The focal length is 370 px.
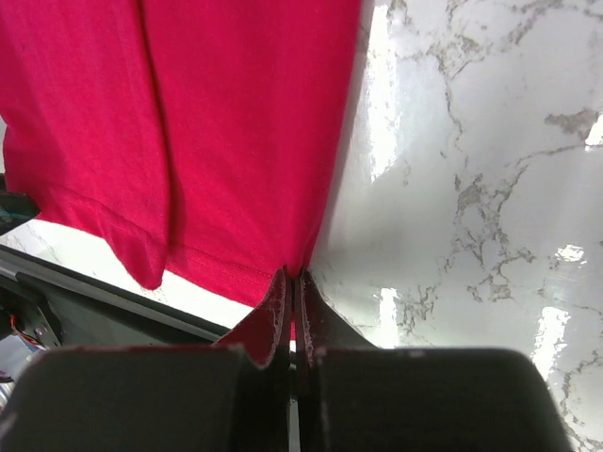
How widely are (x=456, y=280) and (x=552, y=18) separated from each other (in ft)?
0.238

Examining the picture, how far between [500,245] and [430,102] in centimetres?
4.5

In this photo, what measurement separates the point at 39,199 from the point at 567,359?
0.271m

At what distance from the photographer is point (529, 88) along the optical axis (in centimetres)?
8.4

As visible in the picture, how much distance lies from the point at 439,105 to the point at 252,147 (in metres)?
0.063

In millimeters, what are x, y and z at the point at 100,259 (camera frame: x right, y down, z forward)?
(-132, 22, 242)

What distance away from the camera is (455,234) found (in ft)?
0.359

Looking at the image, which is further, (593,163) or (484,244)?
(484,244)

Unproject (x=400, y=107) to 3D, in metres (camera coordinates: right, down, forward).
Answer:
(0.028, -0.033, 0.100)

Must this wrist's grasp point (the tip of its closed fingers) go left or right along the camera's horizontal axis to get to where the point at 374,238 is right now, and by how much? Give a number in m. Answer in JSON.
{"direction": "right", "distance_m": 0.027}

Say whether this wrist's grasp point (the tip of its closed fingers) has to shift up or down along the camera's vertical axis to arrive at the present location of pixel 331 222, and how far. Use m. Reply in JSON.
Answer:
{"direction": "up", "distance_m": 0.022}

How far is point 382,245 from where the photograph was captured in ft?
0.408

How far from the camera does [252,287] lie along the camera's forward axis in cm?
16.4

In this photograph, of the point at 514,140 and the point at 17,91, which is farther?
the point at 17,91

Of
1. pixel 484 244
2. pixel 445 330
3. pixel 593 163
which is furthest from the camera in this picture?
pixel 445 330

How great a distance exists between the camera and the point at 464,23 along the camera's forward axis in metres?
0.084

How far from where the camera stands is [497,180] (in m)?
0.096

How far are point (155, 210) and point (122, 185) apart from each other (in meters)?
0.025

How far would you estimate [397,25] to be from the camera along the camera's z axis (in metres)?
0.091

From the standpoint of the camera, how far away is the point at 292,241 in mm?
134

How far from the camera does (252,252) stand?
15.3cm

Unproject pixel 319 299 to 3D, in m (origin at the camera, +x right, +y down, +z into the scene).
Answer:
(0.006, 0.022, 0.109)

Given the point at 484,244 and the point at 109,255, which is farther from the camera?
the point at 109,255

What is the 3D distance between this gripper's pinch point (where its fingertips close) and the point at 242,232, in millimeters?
28

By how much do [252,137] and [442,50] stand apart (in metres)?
0.065

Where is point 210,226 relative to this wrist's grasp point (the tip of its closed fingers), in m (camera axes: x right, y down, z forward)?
(-0.037, -0.021, 0.011)

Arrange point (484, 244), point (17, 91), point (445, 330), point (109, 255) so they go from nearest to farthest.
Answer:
point (484, 244) → point (445, 330) → point (17, 91) → point (109, 255)
